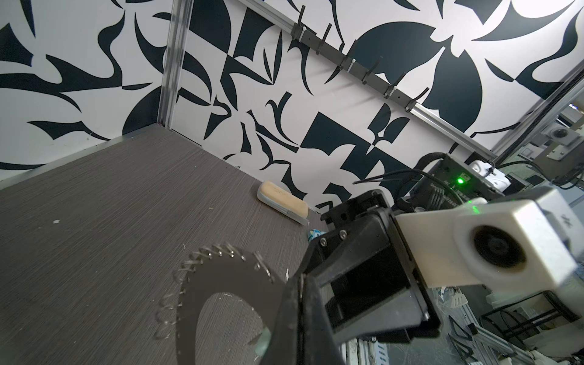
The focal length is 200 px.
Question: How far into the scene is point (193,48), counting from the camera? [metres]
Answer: 0.63 metres.

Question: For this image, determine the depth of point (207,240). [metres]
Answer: 0.47 metres.

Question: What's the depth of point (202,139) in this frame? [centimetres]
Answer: 77 centimetres.

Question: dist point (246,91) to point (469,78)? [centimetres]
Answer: 66 centimetres.

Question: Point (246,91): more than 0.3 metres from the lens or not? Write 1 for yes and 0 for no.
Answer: 1

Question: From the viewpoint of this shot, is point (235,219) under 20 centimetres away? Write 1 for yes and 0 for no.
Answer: 0

